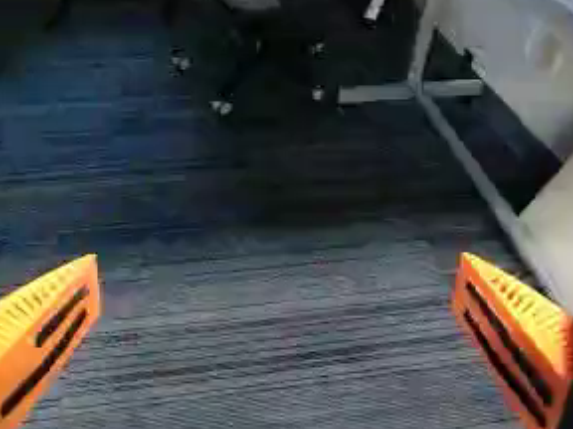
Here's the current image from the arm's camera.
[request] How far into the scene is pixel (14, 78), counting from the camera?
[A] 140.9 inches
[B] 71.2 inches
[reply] B
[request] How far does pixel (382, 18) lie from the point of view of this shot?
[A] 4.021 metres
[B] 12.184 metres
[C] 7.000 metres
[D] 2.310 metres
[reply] D
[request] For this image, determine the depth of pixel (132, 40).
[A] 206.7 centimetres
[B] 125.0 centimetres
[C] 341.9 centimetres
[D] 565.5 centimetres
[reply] A
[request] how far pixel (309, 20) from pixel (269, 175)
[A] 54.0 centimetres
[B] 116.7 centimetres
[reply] B
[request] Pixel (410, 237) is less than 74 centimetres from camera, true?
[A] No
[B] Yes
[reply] A
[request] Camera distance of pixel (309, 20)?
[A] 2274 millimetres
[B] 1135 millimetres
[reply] A
